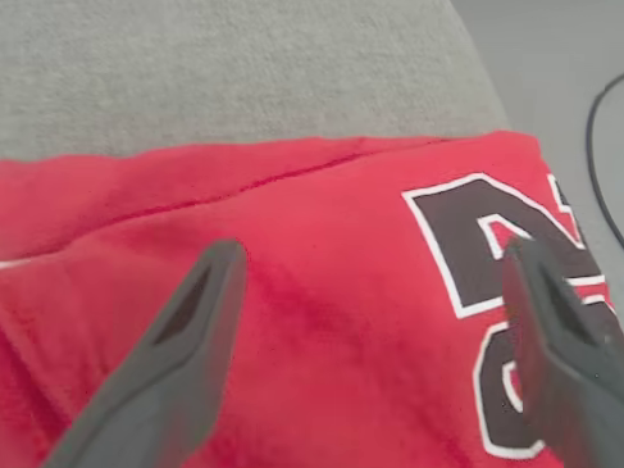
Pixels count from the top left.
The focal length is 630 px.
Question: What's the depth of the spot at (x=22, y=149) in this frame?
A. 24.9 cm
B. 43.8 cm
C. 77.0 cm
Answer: A

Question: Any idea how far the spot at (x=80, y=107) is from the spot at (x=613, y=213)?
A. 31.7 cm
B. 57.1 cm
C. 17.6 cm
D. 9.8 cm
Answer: B

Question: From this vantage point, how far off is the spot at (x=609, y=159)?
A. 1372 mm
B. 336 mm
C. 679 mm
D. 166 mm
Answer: C

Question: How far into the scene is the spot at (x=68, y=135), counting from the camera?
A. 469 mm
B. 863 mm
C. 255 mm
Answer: C

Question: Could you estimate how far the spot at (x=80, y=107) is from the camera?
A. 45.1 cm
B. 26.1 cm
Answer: B

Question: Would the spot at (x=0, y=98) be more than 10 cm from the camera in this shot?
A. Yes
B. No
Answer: A

